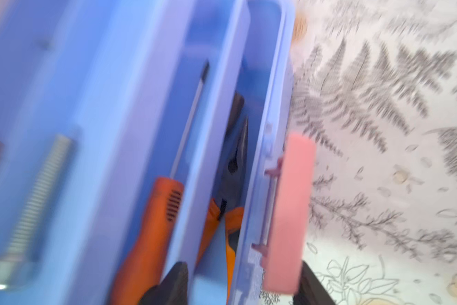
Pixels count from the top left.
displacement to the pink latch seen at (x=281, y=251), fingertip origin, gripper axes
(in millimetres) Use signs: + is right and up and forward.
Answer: [14, 26, -11]
